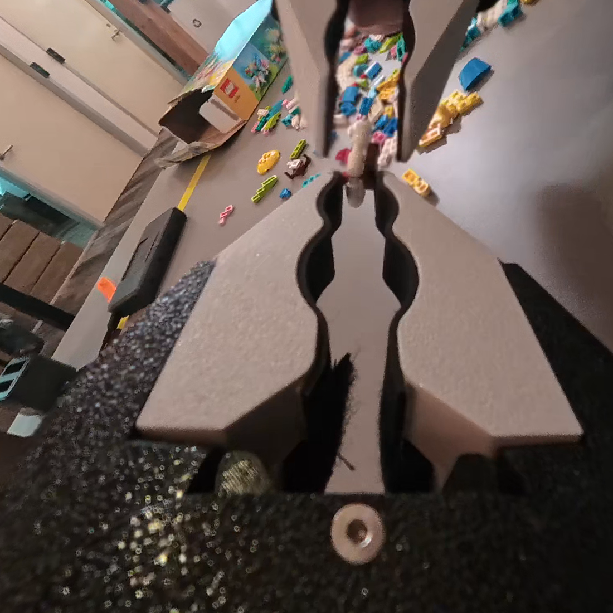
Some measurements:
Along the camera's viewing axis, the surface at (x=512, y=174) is 0.222 metres out.
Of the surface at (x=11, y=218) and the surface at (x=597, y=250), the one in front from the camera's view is the surface at (x=597, y=250).
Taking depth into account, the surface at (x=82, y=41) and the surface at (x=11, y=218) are 1.918 metres apart.
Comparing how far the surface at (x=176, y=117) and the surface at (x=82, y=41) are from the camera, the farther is the surface at (x=82, y=41).
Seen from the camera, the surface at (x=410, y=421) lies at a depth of 0.075 metres.
